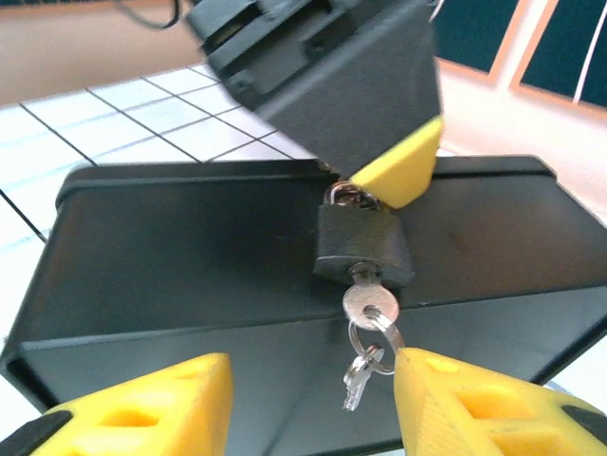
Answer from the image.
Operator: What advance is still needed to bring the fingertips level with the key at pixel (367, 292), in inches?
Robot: 1.1 in
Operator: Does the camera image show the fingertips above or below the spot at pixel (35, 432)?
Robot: above
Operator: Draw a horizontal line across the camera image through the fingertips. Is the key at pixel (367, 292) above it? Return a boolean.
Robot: true
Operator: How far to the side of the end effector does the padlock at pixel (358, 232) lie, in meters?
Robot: right 0.017 m
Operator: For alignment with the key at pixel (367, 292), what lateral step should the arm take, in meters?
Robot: right 0.018 m
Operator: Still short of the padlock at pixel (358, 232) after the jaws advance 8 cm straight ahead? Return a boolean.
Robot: false
